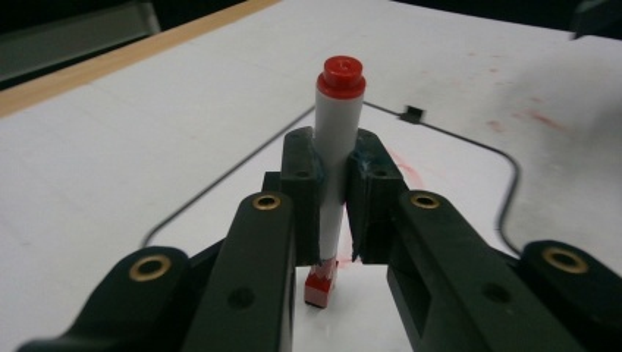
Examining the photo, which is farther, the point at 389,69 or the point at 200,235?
the point at 389,69

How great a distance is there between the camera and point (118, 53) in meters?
0.396

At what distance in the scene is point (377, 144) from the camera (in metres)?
0.102

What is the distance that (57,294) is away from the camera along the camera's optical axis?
0.520ft

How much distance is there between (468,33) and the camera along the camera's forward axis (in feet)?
1.297

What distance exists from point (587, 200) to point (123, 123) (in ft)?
1.121

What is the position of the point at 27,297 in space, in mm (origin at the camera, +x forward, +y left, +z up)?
(157, 141, -61)

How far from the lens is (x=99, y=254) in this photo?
17.4 cm

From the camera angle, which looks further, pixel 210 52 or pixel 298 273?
pixel 210 52

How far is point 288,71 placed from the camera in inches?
12.85

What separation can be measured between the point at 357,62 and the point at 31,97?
0.376 m

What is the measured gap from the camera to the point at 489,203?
0.195 meters

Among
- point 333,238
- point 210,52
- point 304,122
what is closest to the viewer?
point 333,238

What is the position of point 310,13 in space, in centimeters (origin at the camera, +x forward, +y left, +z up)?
(44.5, -0.1, 22.8)

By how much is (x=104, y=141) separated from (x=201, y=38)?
0.201 m

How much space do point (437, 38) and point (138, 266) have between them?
415mm

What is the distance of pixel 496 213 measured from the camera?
0.189 m

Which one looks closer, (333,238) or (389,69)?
(333,238)

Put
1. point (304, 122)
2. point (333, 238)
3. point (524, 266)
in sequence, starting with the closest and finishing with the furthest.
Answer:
point (524, 266), point (333, 238), point (304, 122)

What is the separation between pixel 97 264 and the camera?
170 mm

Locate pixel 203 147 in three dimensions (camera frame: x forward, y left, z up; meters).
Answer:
(0.240, 0.081, 0.021)

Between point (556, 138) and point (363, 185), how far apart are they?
24.2 centimetres

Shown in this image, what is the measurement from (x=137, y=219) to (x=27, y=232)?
0.203ft
